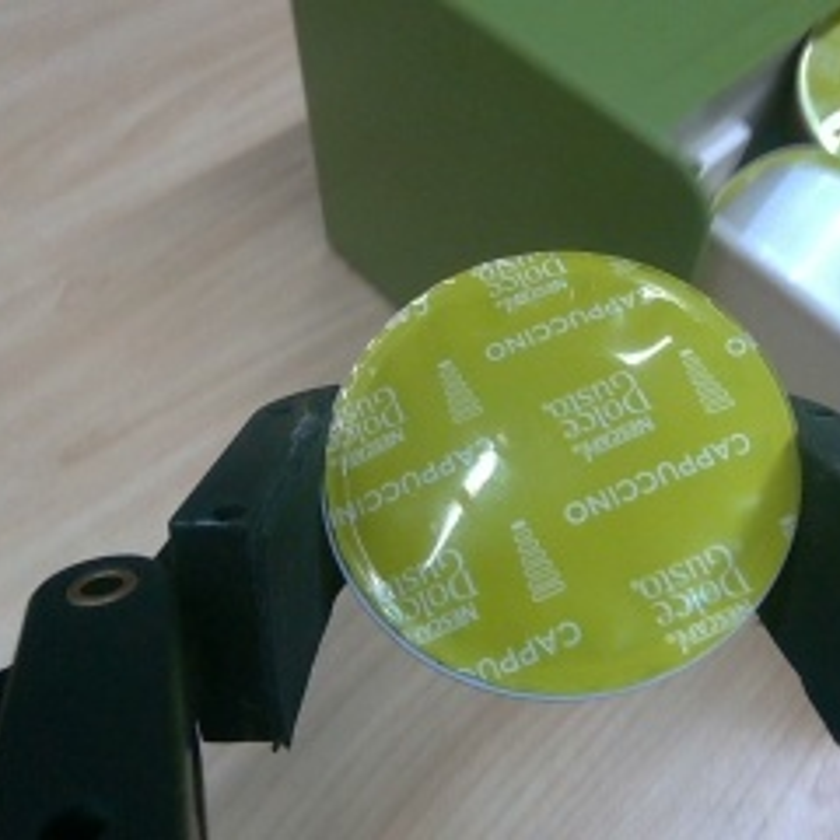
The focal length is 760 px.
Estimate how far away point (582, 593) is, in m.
0.073
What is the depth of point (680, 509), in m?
0.075
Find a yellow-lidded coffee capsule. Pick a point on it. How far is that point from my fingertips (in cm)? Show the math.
Where the fingertips would meet: at (534, 471), depth ≈ 11.4 cm
Yellow-lidded coffee capsule: at (565, 449), depth ≈ 7.6 cm
Forward = object depth - fingertip depth = 7.6 - 11.4 = -3.8 cm
Right of the fingertips ≈ 0.0 cm
Down from the fingertips ≈ -0.5 cm
Straight-line distance = √(forward² + right² + down²) = √((-3.8)² + 0.0² + (-0.5)²) = 3.8 cm
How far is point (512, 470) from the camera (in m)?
0.076
